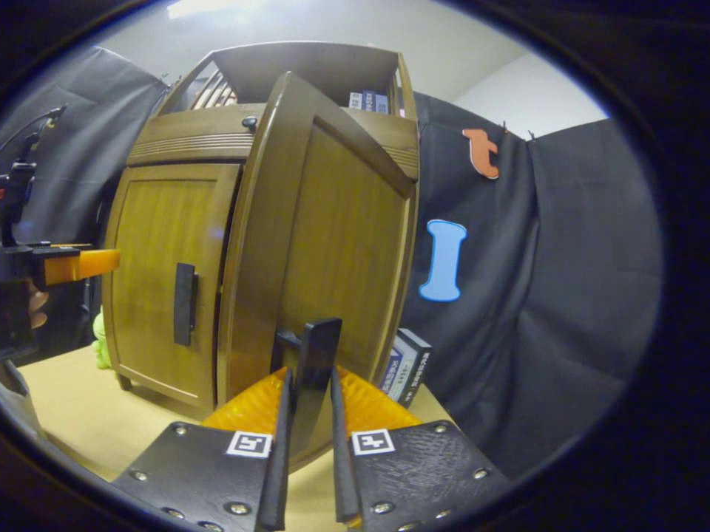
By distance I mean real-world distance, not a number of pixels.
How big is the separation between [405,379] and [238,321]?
45.3cm

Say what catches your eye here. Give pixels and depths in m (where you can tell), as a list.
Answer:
- black cloth wall (546, 296)
- boxed pack (405, 366): 0.458 m
- pale wooden table (80, 414)

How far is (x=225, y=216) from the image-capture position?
10.16 inches

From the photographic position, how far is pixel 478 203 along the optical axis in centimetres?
72.3

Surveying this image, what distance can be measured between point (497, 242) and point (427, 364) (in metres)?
0.55

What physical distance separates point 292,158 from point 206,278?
0.22 m

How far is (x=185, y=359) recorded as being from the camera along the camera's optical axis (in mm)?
267

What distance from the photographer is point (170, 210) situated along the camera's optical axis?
9.42 inches

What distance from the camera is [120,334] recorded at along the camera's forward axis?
23.4cm

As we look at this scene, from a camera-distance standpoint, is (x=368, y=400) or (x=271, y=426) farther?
(x=368, y=400)

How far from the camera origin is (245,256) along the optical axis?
125 millimetres

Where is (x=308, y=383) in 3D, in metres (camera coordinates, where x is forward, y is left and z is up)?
(0.115, 0.023, -0.073)

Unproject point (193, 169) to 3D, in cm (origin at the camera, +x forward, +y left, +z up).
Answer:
(24.5, 21.3, 15.6)

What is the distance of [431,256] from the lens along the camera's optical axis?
0.70 m

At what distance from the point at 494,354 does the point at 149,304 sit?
999 mm

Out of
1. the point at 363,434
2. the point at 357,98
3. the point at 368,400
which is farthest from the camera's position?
the point at 357,98

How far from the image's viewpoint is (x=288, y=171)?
0.14m

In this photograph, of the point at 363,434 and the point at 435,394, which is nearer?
the point at 363,434
